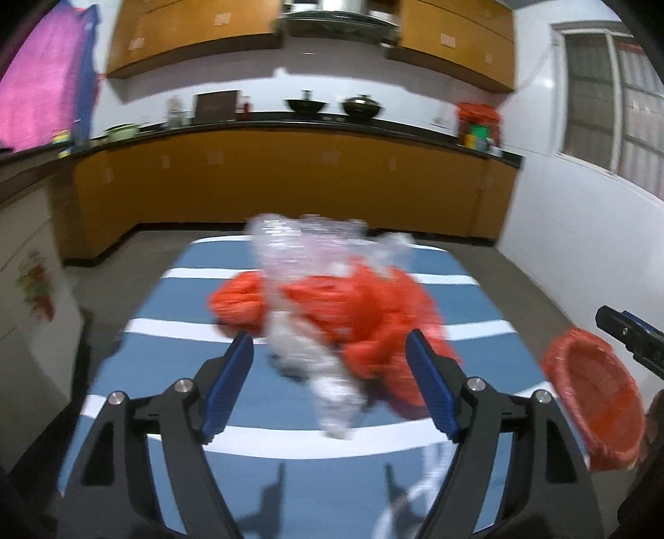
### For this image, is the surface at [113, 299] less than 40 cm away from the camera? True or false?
False

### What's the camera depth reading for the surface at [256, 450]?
16.1 cm

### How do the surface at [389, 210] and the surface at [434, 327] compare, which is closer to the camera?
The surface at [434, 327]

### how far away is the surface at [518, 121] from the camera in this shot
143.6 cm

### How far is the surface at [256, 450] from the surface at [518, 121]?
252.0 cm

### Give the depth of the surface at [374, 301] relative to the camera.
19.9 cm

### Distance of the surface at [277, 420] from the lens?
19.0 cm

